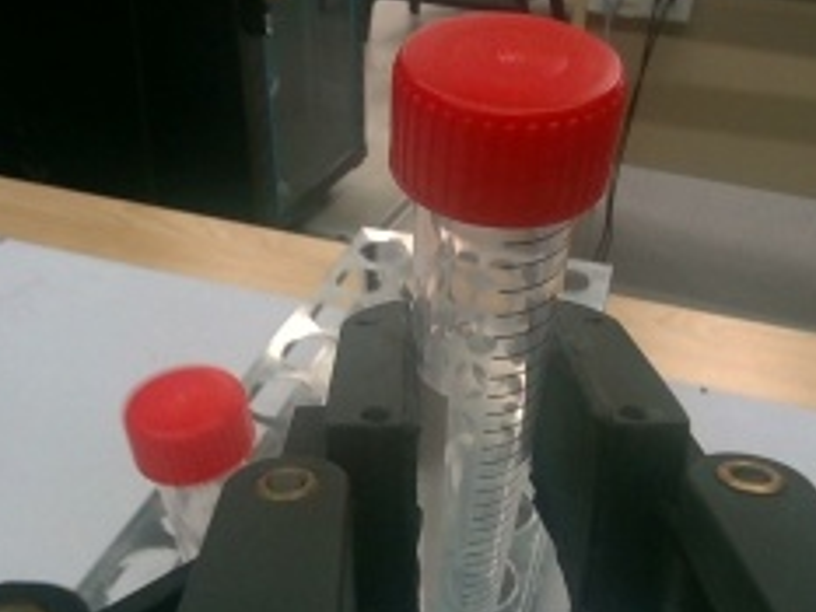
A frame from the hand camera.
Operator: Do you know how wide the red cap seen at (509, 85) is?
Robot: 1.9 cm
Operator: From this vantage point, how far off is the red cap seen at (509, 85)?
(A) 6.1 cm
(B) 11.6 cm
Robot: (A)
